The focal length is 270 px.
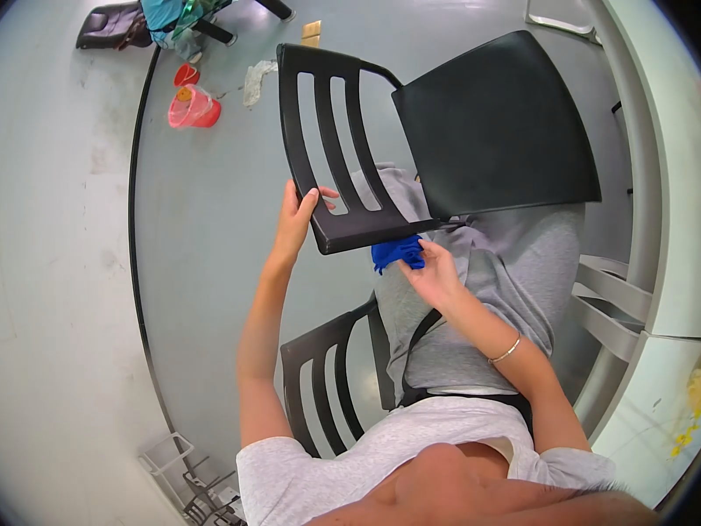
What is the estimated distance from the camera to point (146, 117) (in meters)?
1.557

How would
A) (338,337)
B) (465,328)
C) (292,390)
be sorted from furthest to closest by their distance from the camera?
1. (338,337)
2. (292,390)
3. (465,328)

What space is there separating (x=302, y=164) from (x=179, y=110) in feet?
4.505

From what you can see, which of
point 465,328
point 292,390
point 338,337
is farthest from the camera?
point 338,337

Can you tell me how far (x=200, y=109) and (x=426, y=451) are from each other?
5.327ft

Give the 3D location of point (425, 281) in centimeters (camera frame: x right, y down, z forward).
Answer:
(11.9, 2.9, 41.5)

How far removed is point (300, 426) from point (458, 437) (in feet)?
1.064

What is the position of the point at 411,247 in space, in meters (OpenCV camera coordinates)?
(0.099, -0.026, 0.431)

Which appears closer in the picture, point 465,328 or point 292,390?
point 465,328

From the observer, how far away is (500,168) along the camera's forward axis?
1.577 ft

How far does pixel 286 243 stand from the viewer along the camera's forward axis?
36.4 cm

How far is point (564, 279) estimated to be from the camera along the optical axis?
0.397 metres

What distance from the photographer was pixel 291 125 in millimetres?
392

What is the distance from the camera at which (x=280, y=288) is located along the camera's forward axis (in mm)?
383

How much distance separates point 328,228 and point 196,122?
1526 millimetres

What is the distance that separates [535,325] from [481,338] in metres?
0.163

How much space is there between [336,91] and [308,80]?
61mm

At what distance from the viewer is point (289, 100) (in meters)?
0.381

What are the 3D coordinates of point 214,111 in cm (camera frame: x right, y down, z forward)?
(-76.9, -88.9, 123.8)

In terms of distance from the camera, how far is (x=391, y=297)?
530mm

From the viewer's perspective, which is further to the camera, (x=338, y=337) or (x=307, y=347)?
(x=338, y=337)

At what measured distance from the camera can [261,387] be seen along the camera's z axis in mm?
359

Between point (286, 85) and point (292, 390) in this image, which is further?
point (292, 390)
